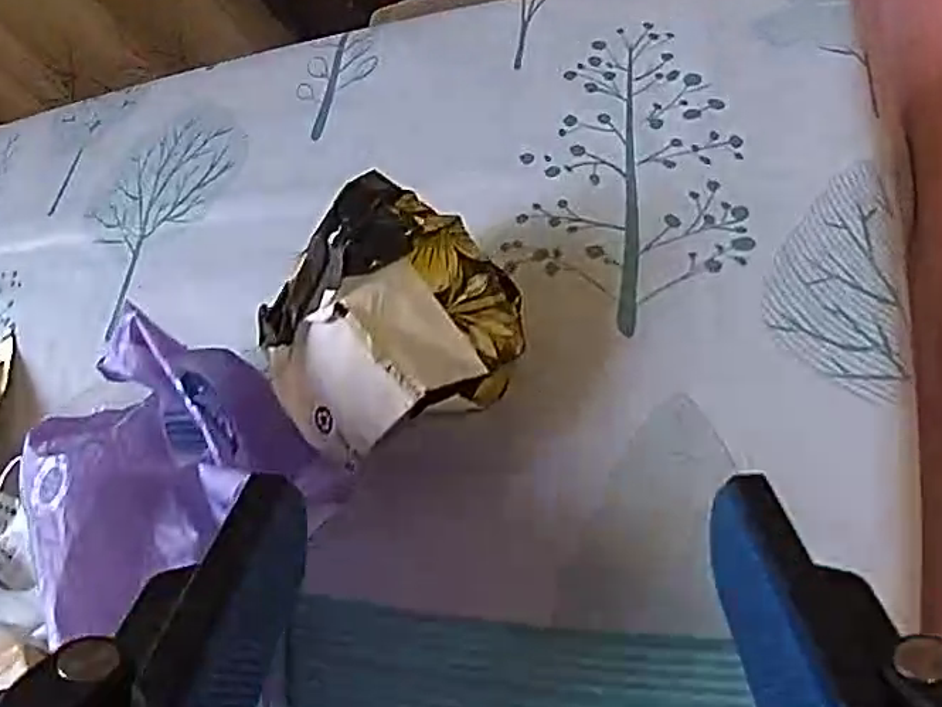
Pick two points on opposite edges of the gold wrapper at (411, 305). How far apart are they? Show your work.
Physical size ≈ 7.5 cm
Opposite edges: (317, 448), (464, 226)
Size in the image = √((464 - 317)² + (448 - 226)²) = 266 px
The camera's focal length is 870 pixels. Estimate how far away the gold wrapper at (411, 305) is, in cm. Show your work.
Distance = focal length × physical size / size in the image = 870 × 7.5 / 266 = 24.5 cm
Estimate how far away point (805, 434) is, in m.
0.221
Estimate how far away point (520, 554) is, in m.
0.233
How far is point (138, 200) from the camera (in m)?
0.388
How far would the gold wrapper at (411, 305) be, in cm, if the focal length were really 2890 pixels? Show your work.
Distance = focal length × physical size / size in the image = 2890 × 7.5 / 266 = 81.5 cm
